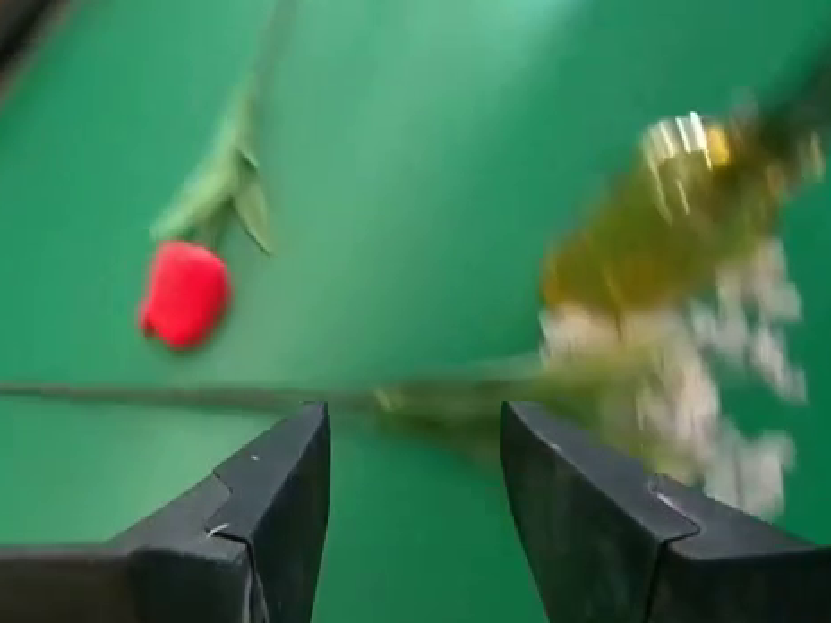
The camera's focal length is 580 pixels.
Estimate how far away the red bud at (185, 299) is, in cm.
26.5
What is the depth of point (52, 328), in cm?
26.1
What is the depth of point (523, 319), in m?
0.304
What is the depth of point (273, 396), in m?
0.267
